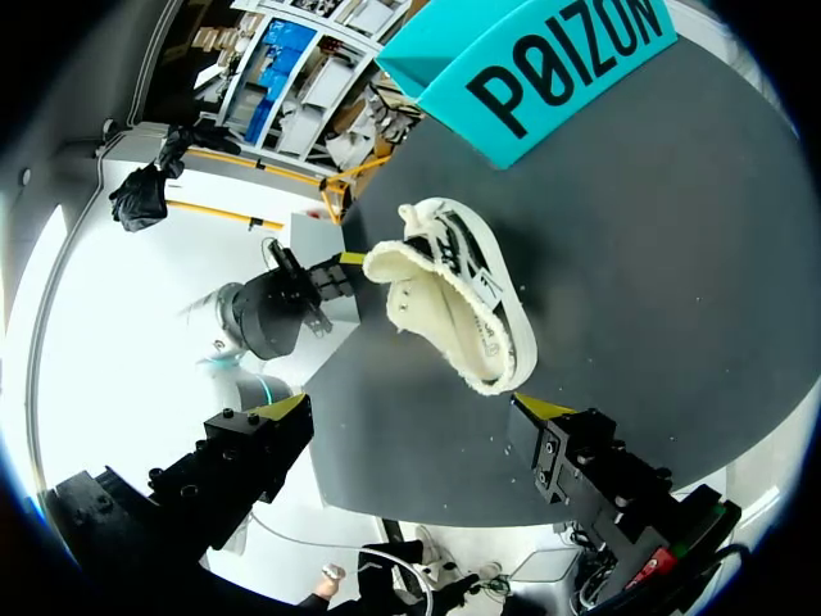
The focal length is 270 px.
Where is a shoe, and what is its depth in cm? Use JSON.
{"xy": [456, 311], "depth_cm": 26.2}
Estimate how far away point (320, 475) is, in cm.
61.7
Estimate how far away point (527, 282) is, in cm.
27.0
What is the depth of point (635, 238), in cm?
18.1
